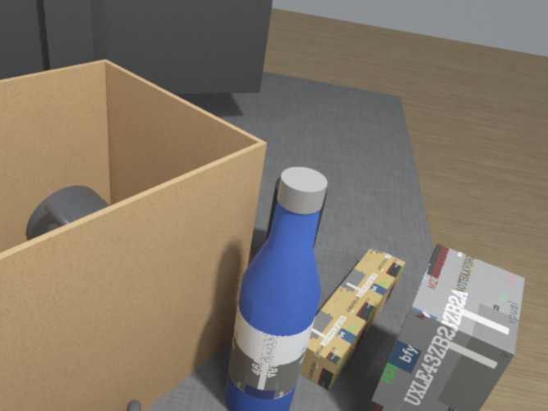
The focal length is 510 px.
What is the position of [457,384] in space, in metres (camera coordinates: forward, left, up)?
(0.368, -0.131, -0.128)

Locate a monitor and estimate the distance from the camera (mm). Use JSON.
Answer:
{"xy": [81, 35], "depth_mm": 658}

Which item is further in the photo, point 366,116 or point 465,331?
point 366,116

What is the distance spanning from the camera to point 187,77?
30.52 inches

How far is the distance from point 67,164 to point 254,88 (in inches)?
15.98

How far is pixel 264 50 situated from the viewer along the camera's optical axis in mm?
800

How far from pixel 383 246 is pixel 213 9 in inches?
16.16

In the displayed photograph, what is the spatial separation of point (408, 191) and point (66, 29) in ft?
1.761

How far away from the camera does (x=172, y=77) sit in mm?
767

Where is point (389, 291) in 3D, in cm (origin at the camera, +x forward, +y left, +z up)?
(56.9, -12.7, -9.5)

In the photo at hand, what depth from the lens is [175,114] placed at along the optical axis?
17.23 inches

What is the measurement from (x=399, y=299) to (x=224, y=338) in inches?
8.63

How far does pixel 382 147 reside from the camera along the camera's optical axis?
91.6cm

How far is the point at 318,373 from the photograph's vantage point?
47.2cm

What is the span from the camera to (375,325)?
0.554 m

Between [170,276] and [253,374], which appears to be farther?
[253,374]

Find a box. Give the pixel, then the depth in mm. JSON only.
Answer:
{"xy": [452, 337], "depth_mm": 351}

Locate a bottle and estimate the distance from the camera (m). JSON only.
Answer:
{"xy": [278, 301], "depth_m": 0.355}

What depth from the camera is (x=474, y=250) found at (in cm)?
194.9

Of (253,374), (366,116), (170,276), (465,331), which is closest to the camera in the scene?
(465,331)
